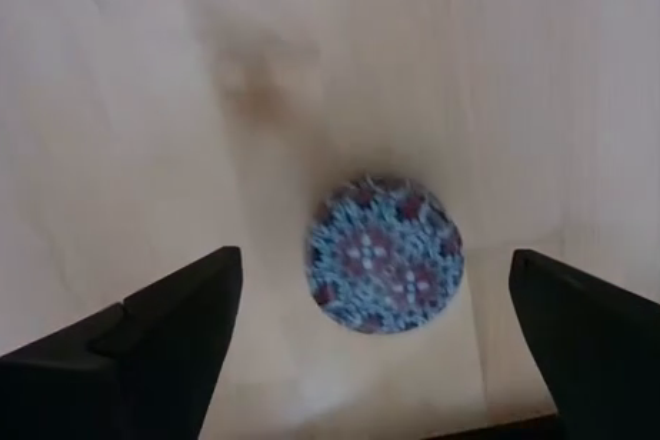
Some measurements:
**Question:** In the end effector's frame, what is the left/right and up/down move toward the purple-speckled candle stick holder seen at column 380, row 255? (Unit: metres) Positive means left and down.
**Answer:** (-0.008, 0.026)

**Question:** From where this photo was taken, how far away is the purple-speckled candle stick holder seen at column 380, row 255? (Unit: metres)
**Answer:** 0.171

